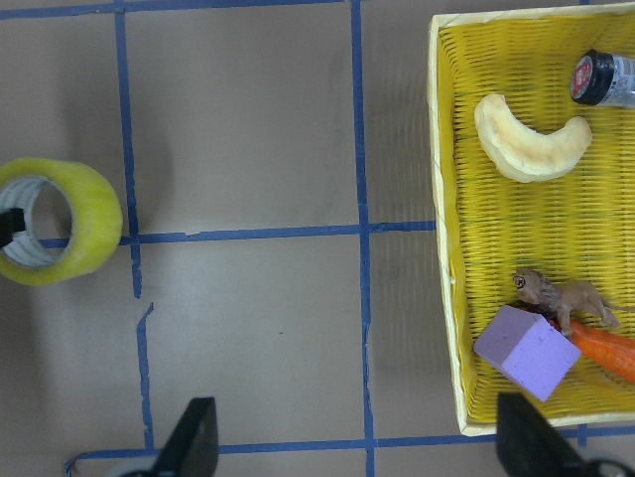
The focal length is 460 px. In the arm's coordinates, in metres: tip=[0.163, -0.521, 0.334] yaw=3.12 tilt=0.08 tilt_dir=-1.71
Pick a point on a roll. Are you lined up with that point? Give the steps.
Roll: at (27, 263)
Where the gripper would land: (330, 288)
Offset right in the picture ≈ -0.274 m
Offset up in the picture ≈ 0.036 m
Picture right, in the arm's axes = (cos(yaw), sin(yaw)) = (cos(3.12), sin(3.12)) = (-1.000, 0.022)
Picture up, in the arm's axes = (-sin(yaw), cos(yaw)) = (-0.022, -1.000)
Move = offset right × picture right + offset up × picture up = -0.274 × (-1.000, 0.022) + 0.036 × (-0.022, -1.000) = (0.273, -0.042) m
New position = tip + move = (0.163, -0.521) + (0.273, -0.042) = (0.436, -0.563) m
Distance to move = √(0.273² + (-0.042)²) = 0.276 m
Lined up (within 0.02 m)? 0.276 ≥ 0.02, so no
